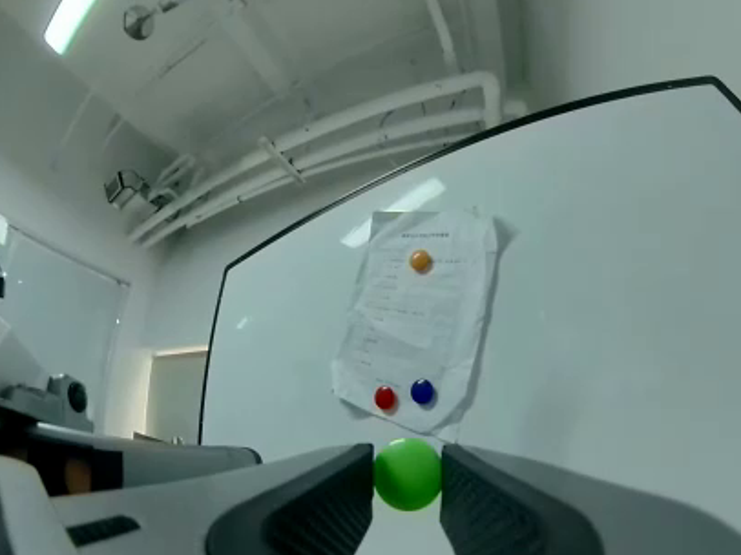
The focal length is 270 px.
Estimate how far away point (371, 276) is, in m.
0.418
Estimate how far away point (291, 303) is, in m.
0.513
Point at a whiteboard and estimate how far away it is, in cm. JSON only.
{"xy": [643, 261], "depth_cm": 23.5}
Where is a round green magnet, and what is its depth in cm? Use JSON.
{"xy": [407, 468], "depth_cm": 11.3}
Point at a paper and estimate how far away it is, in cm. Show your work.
Pixel: (417, 325)
Opposite edges: (389, 418), (447, 212)
Apparent span = √((447 - 389)² + (418 - 212)²) = 214 px
Physical span ≈ 29.4 cm
Distance = focal length × physical span / apparent span = 270 × 29.4 / 214 = 37.1 cm
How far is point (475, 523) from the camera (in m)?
0.081
